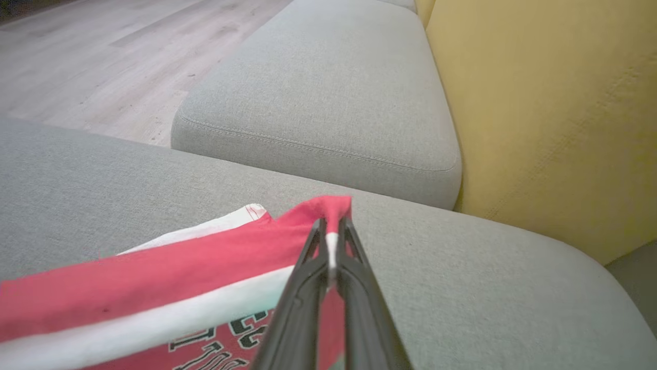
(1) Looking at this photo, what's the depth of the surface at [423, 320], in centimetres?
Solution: approx. 22.2 cm
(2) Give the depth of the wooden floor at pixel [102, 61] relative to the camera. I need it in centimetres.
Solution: approx. 118.1 cm
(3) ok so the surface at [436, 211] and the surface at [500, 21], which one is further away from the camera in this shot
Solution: the surface at [500, 21]
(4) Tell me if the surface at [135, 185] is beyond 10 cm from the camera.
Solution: yep
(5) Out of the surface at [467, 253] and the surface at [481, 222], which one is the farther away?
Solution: the surface at [481, 222]
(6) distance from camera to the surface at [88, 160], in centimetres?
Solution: approx. 29.6 cm
